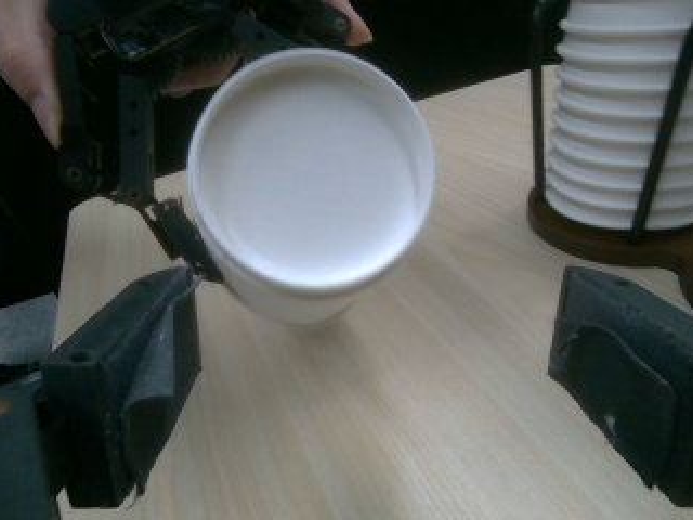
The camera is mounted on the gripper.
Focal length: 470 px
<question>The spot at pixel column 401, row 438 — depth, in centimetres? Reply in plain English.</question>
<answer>The distance between the lens and the spot at pixel column 401, row 438 is 18.7 centimeters.</answer>
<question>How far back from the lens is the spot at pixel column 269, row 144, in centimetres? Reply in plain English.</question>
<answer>Seen from the camera, the spot at pixel column 269, row 144 lies at a depth of 11.4 centimeters.</answer>
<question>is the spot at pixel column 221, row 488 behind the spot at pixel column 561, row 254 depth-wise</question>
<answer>no</answer>
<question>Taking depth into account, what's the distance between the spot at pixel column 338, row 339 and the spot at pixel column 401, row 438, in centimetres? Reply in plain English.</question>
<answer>The actual distance between the spot at pixel column 338, row 339 and the spot at pixel column 401, row 438 is close to 6.6 centimeters.</answer>
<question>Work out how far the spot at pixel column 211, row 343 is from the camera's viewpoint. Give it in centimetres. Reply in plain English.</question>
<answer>Looking through the camera, the spot at pixel column 211, row 343 is about 25.3 centimeters away.</answer>
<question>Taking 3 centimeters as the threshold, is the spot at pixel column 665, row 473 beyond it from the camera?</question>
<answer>yes</answer>
